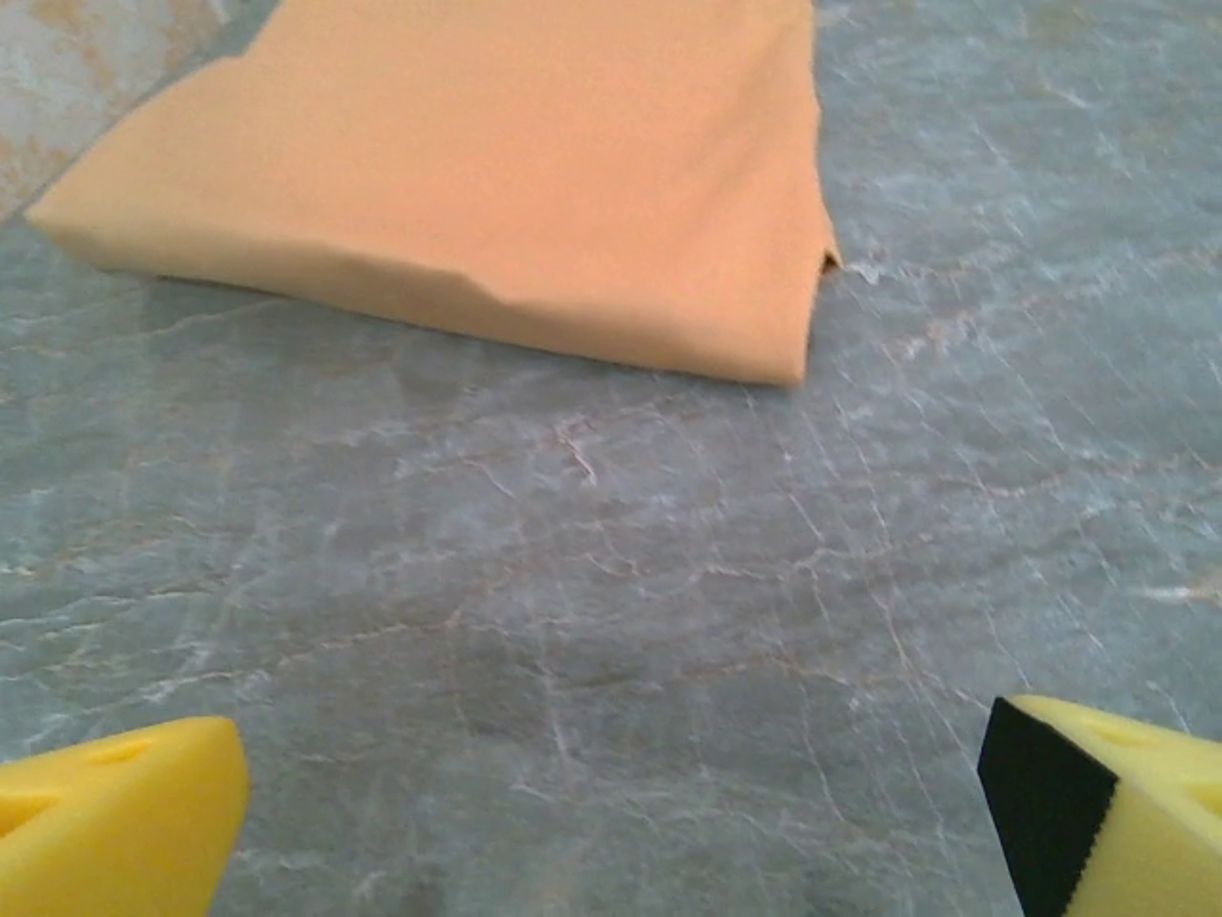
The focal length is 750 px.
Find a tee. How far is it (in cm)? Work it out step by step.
Position in the image: (516, 172)
Endpoints: (48, 192), (821, 192)
Span in the image = 821 - 48 = 773 px
Real span ≈ 21.0 cm
Distance from the camera = focal length × real span / span in the image = 750 × 21.0 / 773 = 20.4 cm
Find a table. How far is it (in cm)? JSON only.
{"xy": [631, 612], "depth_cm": 16.6}
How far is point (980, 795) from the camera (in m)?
0.140
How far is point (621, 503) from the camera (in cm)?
18.3
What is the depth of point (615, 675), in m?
0.157
